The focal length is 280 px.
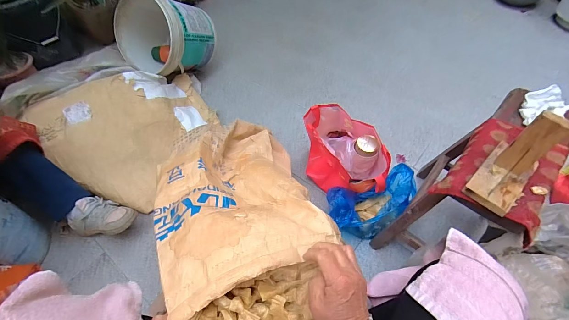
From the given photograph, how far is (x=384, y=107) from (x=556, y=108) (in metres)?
0.69

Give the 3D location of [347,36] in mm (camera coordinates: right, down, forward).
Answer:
(346, -683, 1558)

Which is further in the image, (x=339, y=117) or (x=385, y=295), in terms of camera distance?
(x=339, y=117)

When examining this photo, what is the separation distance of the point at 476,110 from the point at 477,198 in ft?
3.10

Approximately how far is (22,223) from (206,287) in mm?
768

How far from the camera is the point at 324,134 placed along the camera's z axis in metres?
1.09

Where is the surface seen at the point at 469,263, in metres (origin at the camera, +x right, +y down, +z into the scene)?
(0.278, 0.156, 0.424)

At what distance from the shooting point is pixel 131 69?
3.832 ft

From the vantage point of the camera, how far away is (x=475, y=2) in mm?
1723

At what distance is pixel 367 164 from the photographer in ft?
3.03

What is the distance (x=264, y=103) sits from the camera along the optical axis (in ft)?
4.24

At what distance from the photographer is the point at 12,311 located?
1.185 feet

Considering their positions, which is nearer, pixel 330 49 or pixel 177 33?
pixel 177 33

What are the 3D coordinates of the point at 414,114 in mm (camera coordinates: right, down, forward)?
(564, -199, 1227)

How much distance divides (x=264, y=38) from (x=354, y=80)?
0.59 metres

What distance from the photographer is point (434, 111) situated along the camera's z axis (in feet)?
4.07

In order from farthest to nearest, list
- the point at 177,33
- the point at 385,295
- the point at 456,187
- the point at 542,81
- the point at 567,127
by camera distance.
the point at 542,81, the point at 177,33, the point at 385,295, the point at 456,187, the point at 567,127

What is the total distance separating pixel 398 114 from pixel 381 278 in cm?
78.1

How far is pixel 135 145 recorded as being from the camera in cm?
101.7

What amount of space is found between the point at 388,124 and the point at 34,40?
174.3cm

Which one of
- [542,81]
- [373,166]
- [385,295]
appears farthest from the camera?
[542,81]

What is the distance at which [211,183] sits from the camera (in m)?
0.57

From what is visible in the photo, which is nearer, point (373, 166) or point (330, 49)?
point (373, 166)
